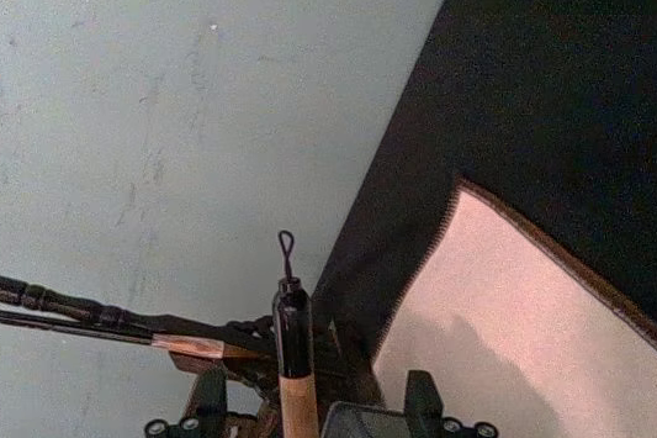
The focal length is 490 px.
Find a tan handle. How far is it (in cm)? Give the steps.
Position in the image: (298, 391)
Edge pixels: (284, 431), (318, 428)
Apparent span = sqrt((318 - 284)**2 + (431 - 428)**2) = 34 px
Actual span ~ 1.3 cm
Distance from the camera = focal length * actual span / apparent span = 490 * 1.3 / 34 = 18.7 cm
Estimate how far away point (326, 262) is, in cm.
45.4
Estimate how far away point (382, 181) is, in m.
0.375
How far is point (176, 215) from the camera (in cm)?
41.7
